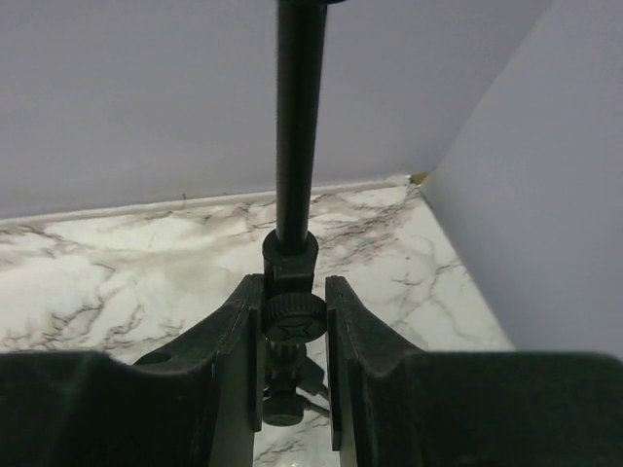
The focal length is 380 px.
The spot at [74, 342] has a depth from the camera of 24.5 cm.
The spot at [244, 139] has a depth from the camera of 31.0 cm.
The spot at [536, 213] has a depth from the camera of 34.0 cm.
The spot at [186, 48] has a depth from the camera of 23.3 cm.
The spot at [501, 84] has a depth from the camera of 35.2 cm.
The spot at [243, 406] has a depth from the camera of 8.8 cm.
